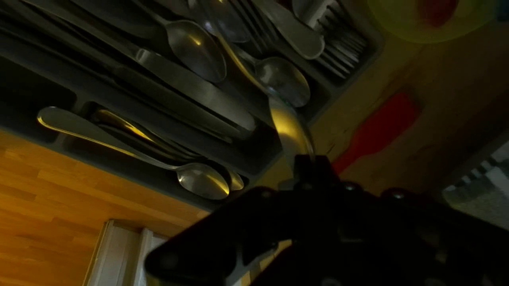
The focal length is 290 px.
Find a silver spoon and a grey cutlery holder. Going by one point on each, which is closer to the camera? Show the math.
Silver spoon: at (200, 179), depth ~ 32.0 cm
Grey cutlery holder: at (29, 93), depth ~ 26.7 cm
Compare the depths: 26.7 < 32.0
Closer: grey cutlery holder
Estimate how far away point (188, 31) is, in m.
0.252
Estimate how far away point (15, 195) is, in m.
1.476
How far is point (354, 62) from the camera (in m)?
0.267
